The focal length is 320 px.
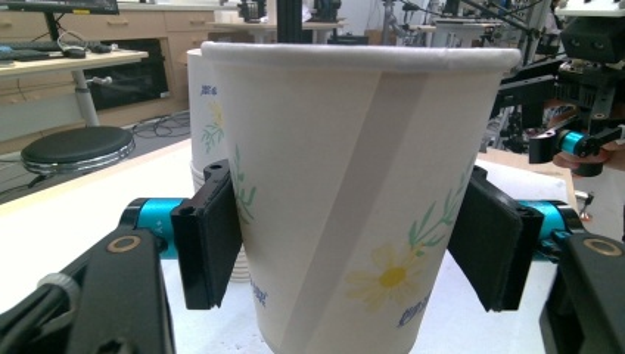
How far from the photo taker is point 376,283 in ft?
0.238

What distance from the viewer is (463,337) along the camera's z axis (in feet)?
0.724

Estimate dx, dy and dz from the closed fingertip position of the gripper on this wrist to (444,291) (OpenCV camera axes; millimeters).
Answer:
(97, 85, 144)

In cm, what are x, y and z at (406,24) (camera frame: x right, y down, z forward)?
(139.4, -227.5, 475.8)

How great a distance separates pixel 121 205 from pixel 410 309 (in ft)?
1.189

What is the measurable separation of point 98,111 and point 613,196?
3.226 meters

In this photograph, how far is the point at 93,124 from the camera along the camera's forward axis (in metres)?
1.669

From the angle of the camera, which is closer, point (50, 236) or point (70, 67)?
point (50, 236)

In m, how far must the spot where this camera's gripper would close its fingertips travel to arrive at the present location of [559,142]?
0.204

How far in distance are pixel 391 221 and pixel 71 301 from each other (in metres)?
0.063

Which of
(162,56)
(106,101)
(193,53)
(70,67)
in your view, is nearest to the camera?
(193,53)

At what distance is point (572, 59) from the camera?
27.1 centimetres

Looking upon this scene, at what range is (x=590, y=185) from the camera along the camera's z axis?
5.745 ft

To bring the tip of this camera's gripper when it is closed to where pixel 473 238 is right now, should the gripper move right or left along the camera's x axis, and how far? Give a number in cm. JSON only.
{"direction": "right", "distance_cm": 3.2}

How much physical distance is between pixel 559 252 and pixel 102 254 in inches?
3.62

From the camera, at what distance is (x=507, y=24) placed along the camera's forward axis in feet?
4.362

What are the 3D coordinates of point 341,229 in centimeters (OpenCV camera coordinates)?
(0.6, 1.1, 6.5)

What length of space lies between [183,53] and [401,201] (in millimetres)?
2965

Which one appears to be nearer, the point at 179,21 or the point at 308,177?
the point at 308,177

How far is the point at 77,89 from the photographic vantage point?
1.603 meters

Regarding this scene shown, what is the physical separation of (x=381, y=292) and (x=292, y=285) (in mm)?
21

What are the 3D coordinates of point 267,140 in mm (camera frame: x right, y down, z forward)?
(-9, -7, 62)

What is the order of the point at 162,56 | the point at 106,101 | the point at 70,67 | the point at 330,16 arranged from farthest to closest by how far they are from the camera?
the point at 330,16, the point at 162,56, the point at 106,101, the point at 70,67

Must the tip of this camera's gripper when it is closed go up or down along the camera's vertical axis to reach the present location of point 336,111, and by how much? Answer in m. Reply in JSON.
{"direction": "up", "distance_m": 0.018}

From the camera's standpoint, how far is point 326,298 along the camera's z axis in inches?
2.95

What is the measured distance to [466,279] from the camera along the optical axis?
0.882 ft

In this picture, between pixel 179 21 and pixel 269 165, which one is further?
pixel 179 21
